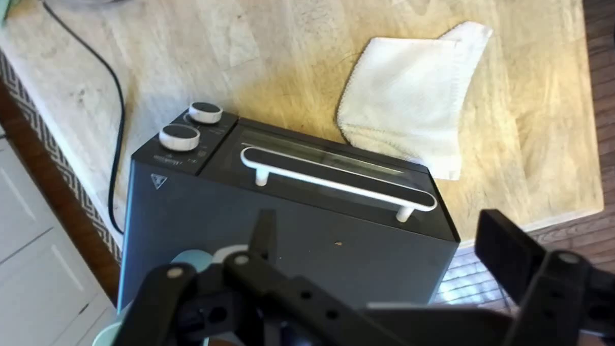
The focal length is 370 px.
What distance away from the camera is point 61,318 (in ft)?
4.62

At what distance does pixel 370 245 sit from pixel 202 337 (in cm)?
29.8

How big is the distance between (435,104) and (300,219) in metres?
0.28

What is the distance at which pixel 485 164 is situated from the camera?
0.56 metres

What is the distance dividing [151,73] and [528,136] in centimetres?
55.9

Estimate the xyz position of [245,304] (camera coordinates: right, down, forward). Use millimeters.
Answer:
(-19, 40, 113)

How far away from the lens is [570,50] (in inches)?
19.82

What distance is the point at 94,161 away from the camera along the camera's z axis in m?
0.59

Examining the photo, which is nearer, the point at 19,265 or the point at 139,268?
the point at 139,268

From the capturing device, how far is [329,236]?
0.39m

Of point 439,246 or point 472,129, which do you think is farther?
point 472,129

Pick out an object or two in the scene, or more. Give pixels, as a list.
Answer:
- cup (195, 260)

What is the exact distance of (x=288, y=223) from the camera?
1.288 feet

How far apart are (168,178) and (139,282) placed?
135 mm

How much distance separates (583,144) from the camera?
1.794 ft

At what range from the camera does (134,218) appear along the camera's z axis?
1.303ft

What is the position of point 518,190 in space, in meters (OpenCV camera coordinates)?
(0.325, 0.028, 0.576)

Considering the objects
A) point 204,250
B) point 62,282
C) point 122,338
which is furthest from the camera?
point 62,282
